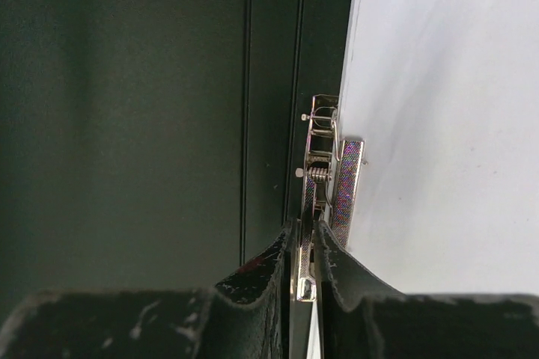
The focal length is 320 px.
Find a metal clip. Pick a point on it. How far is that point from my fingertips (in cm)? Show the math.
Where the fingertips would meet: at (305, 226), depth ~ 14.9 cm
Metal clip: at (321, 207), depth ~ 15.2 cm
Forward = object depth - fingertip depth = 15.2 - 14.9 = 0.3 cm
Right of the fingertips ~ 0.7 cm
Down from the fingertips ~ -0.8 cm
Distance = sqrt(forward**2 + right**2 + down**2) = sqrt(0.3**2 + 0.7**2 + (-0.8)**2) = 1.1 cm
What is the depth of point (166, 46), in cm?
12.7
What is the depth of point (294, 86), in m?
0.134
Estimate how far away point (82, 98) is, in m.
0.132
